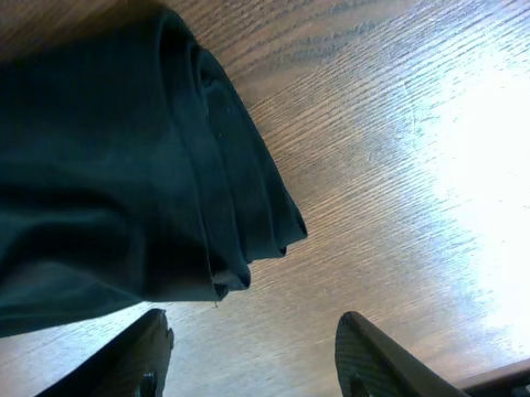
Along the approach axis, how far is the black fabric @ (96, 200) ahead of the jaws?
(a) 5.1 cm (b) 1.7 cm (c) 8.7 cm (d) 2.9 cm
c
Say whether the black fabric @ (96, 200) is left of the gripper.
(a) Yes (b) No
a
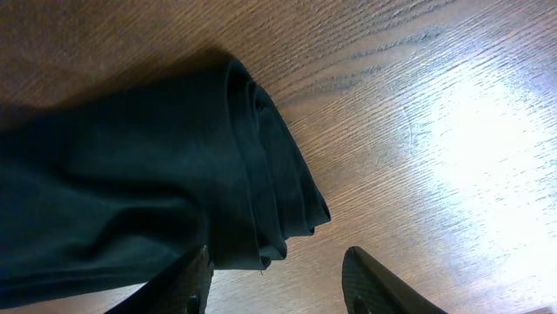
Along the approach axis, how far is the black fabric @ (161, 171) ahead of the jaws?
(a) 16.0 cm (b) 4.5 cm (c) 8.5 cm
c
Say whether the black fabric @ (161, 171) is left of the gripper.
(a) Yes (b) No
a
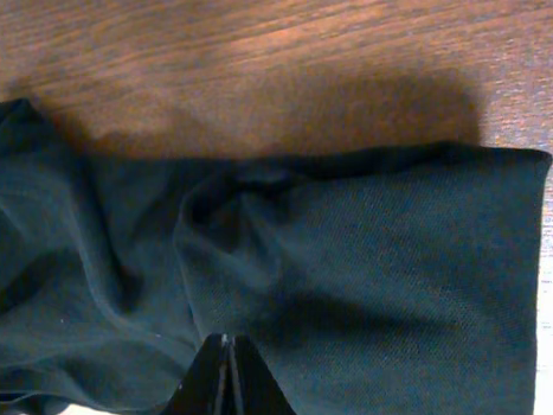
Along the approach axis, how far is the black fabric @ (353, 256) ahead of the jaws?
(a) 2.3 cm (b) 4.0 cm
b
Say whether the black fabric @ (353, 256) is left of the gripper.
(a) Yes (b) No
b
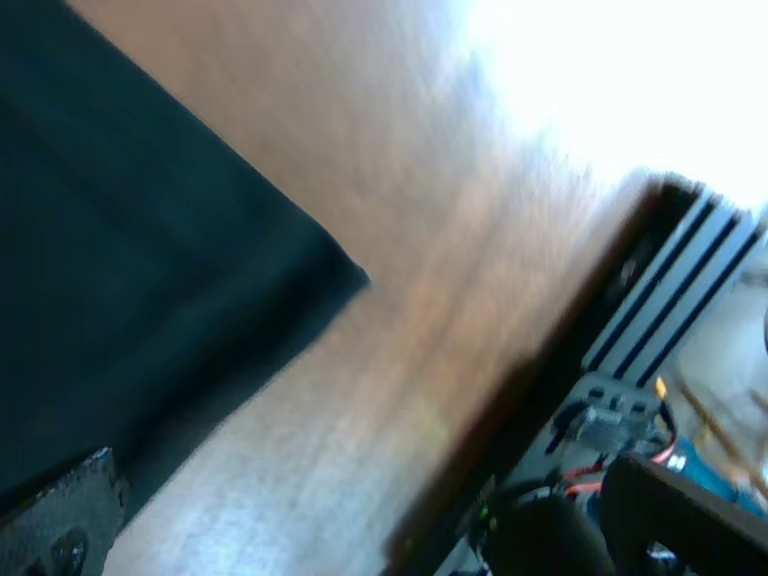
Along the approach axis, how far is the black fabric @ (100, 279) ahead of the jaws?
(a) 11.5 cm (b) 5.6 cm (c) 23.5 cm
a
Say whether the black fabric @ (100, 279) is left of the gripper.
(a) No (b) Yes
b
